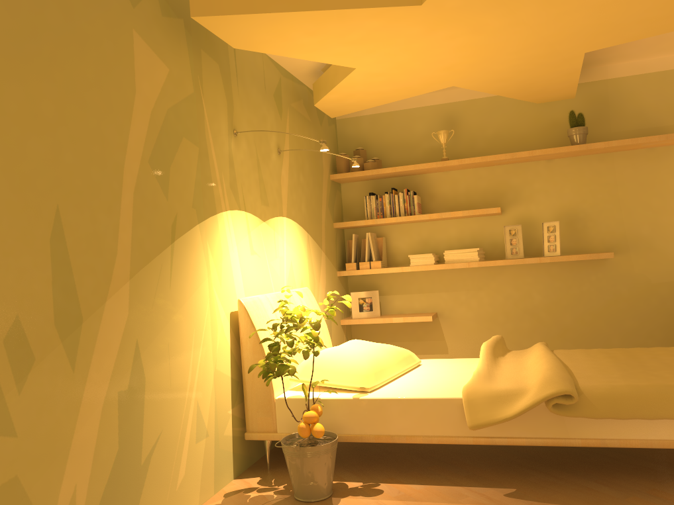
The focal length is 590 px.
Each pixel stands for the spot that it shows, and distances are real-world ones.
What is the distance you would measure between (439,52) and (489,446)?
7.07 ft

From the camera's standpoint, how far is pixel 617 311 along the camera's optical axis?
448 centimetres

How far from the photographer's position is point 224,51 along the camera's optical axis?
10.5ft

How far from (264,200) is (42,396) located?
1.93 m

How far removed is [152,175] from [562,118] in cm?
340

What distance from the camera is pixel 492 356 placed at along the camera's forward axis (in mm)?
3220

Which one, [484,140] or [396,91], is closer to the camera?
[396,91]

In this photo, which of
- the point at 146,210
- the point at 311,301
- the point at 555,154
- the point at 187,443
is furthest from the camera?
the point at 555,154

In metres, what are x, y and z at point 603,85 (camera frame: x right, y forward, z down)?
(2.04, 4.51, -1.28)

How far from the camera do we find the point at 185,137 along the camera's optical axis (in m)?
2.73

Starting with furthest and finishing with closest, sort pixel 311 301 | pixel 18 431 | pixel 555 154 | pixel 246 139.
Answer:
pixel 555 154
pixel 311 301
pixel 246 139
pixel 18 431

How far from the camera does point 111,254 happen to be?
7.13 feet

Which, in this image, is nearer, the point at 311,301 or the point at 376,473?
the point at 376,473

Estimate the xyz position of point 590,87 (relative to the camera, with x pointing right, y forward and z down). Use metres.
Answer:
(1.96, 4.53, -1.28)

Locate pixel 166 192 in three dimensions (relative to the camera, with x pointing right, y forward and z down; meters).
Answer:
(-0.74, 2.55, -0.26)

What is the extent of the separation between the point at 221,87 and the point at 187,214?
0.82 metres

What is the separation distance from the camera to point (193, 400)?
263cm

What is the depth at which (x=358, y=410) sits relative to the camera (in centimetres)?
282

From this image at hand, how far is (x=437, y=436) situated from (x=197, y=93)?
6.54ft

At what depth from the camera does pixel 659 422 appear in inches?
96.1

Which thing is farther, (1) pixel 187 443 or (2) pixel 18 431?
(1) pixel 187 443

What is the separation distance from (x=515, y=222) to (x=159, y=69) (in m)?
3.12

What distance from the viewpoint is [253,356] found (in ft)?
9.82
